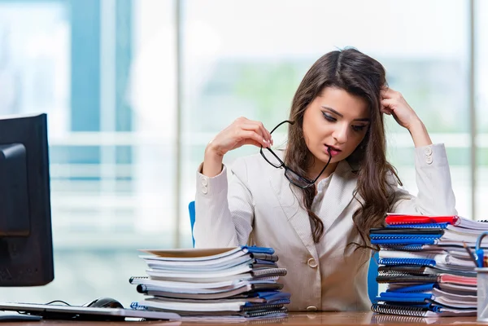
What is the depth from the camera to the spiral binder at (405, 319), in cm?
196.1
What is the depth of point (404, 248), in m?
2.038
